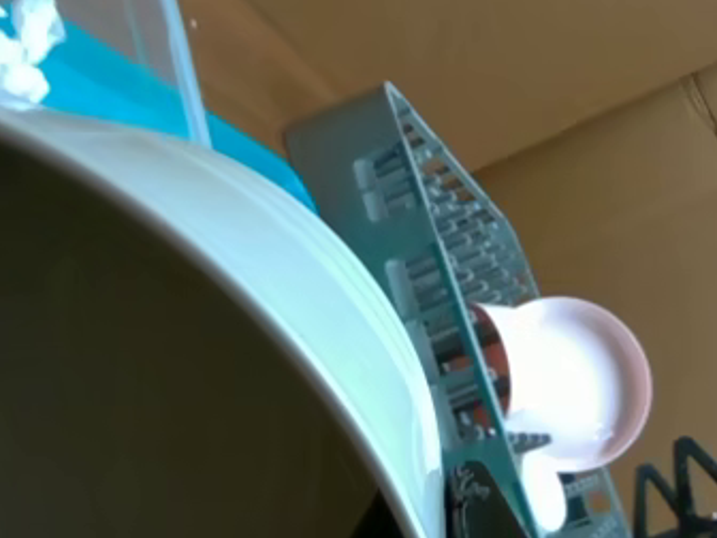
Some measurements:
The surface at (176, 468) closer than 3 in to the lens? no
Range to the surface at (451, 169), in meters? 0.802 m
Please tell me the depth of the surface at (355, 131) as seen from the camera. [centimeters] 60.4 cm
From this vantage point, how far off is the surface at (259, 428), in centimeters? 12.9 cm
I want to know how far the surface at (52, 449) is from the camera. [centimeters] 14.0 cm
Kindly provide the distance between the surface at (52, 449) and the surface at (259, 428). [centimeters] 4.2 cm
